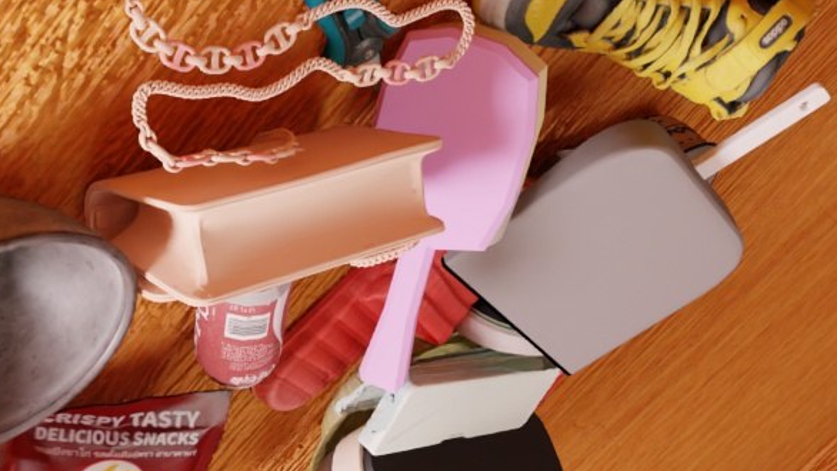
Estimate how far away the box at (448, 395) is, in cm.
97.6
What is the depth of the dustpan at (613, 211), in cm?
87.6
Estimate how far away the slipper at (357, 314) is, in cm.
91.0
